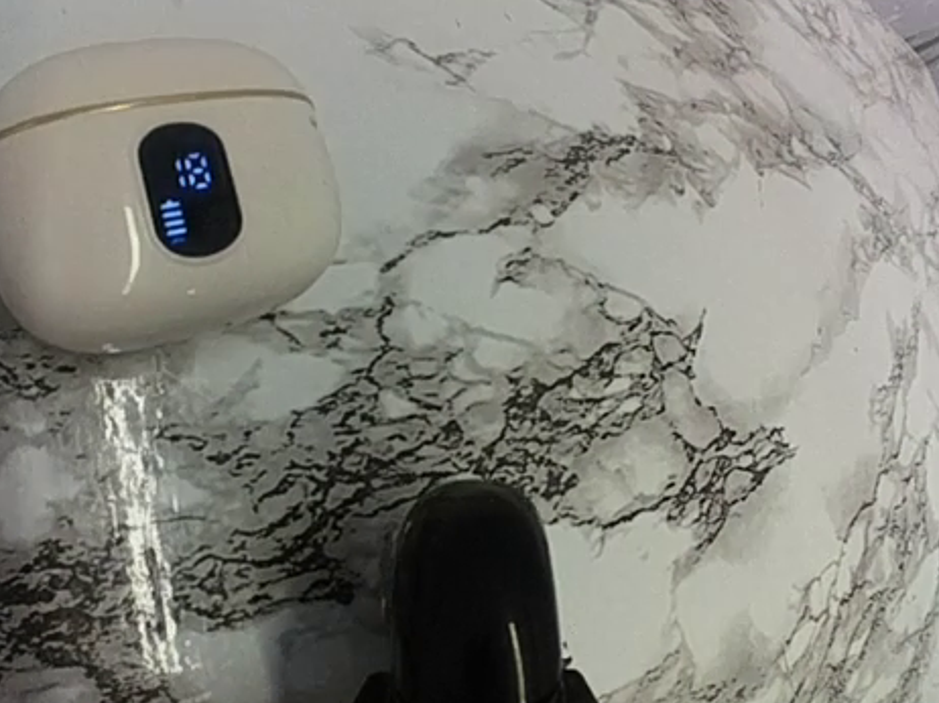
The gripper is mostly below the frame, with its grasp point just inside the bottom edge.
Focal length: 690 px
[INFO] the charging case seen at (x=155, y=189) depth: 7.9cm
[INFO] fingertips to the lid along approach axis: 2.7cm
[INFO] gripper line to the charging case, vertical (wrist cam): 7.2cm up
